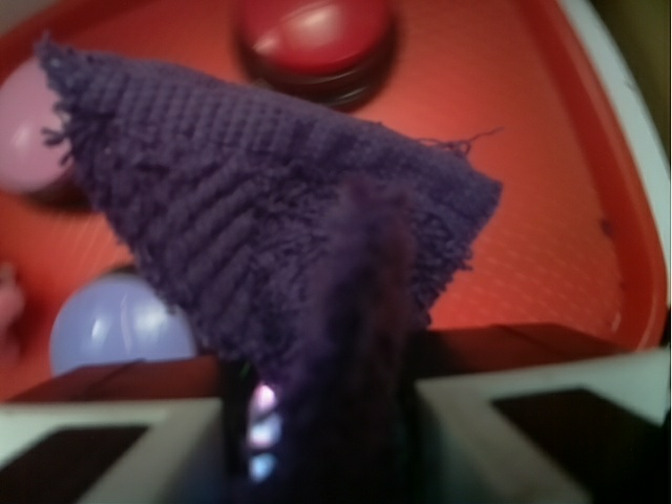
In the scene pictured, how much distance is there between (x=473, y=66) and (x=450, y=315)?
0.444ft

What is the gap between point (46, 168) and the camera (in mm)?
157

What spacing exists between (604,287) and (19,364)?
1.071 feet

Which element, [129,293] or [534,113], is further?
[534,113]

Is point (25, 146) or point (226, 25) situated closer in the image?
point (25, 146)

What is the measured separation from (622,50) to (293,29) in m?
0.201

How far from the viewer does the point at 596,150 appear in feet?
0.558

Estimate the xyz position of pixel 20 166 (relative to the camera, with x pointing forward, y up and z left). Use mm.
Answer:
(157, 44, 146)

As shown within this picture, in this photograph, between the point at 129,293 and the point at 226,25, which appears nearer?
the point at 129,293

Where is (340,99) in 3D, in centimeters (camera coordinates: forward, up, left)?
(17.3, 8.0, -1.1)

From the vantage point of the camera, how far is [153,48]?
192mm

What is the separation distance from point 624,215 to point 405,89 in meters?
0.132

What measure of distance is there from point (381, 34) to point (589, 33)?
141mm

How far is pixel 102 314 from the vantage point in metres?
0.148

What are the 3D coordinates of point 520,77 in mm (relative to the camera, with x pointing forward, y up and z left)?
(181, 99, -111)

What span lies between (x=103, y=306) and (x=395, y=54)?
0.194m

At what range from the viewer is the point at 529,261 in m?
0.175

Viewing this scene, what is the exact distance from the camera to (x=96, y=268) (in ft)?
0.604

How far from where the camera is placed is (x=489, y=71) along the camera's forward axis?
182 mm

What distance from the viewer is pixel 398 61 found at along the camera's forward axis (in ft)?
0.605

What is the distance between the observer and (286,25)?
0.154m
